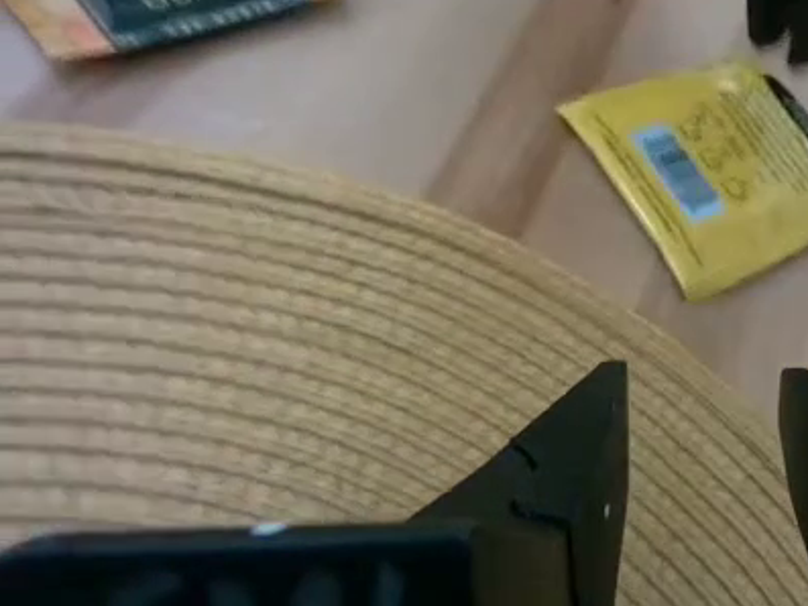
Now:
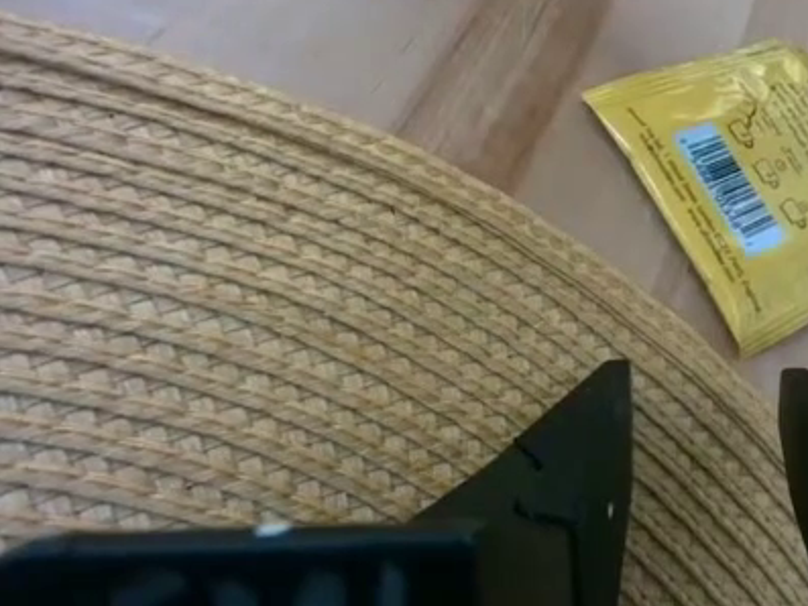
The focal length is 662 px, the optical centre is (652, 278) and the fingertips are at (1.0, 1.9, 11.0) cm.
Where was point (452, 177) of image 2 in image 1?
[473, 230]
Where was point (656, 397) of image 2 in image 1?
[643, 393]
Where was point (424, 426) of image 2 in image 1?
[458, 420]
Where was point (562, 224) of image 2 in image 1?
[562, 259]
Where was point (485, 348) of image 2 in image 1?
[504, 360]
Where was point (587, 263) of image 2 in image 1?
[582, 291]
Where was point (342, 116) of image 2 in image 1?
[390, 193]
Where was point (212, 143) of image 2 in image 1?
[296, 220]
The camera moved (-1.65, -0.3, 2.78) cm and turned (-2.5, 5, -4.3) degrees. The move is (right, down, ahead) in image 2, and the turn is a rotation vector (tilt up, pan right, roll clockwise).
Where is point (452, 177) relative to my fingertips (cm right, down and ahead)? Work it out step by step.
Same point in image 1: (473, 230)
Lens distortion: small
Without the rotation = (473, 230) rotated by (2.5, -5, 4.3) degrees = (414, 183)
Shift in x = 414 - 452 = -38 px
Pixels from centre = 414 - 652 = -238 px
Depth = (focal length * move right - pixels from centre * move ahead) / shift = (662 * (-1.65) - (-238) * 2.78) / (-38) = (-1092.3 - (-661.64)) / (-38) = -430.66 / (-38) = 11.3 cm
Right of the camera = (x - centre x) * depth / focal length = (452 - 652) * 11.3 / 662 = -3.4 cm
Down from the camera = (y - centre y) * depth / focal length = (177 - 278) * 11.3 / 662 = -1.7 cm
From the fingertips = (right, down, depth) - fingertips = (-3.4, -1.7, 11.3) - (1.0, 1.9, 11.0) = (-4.4, -3.6, 0.3) cm
Between the fingers? no
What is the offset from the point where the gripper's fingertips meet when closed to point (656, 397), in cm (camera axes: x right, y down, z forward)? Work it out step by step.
Same point in image 1: (643, 393)
Lens distortion: small
Without the rotation = (643, 393) rotated by (2.5, -5, 4.3) degrees = (578, 361)
Shift in x = 578 - 656 = -78 px
Pixels from centre = 578 - 652 = -74 px
Depth = (focal length * move right - pixels from centre * move ahead) / shift = (662 * (-1.65) - (-74) * 2.78) / (-78) = (-1092.3 - (-205.72)) / (-78) = -886.58 / (-78) = 11.4 cm
Right of the camera = (x - centre x) * depth / focal length = (656 - 652) * 11.4 / 662 = 0.1 cm
Down from the camera = (y - centre y) * depth / focal length = (397 - 278) * 11.4 / 662 = 2.0 cm
From the fingertips = (right, down, depth) - fingertips = (0.1, 2.0, 11.4) - (1.0, 1.9, 11.0) = (-0.9, 0.1, 0.4) cm
Between the fingers? yes
